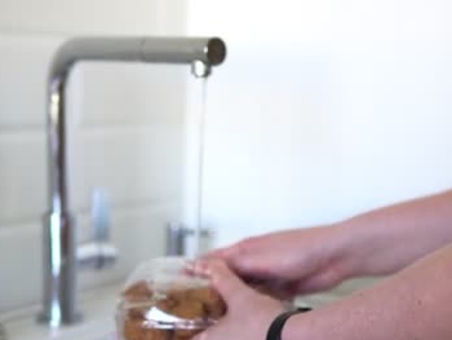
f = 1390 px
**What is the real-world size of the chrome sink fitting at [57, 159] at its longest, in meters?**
0.315 m

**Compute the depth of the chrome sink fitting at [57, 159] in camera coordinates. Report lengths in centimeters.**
146.6 cm

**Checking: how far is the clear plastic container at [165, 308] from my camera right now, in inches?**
50.5 in

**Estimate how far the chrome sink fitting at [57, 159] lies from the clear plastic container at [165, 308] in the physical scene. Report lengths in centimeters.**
26.3 cm

